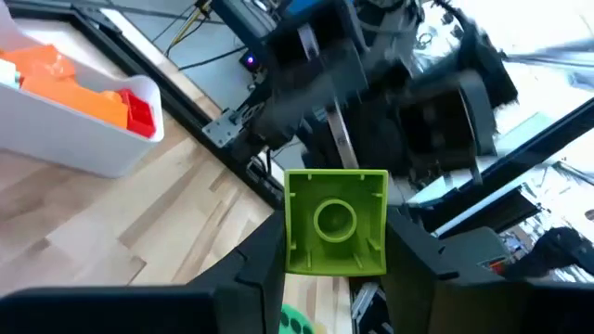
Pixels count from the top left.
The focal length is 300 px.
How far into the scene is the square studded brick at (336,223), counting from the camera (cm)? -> 9.5
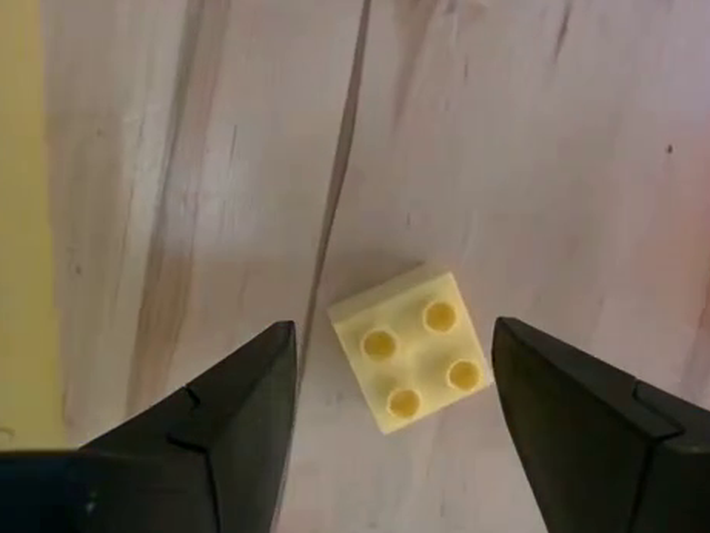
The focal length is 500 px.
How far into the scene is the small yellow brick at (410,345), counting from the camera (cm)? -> 12.5
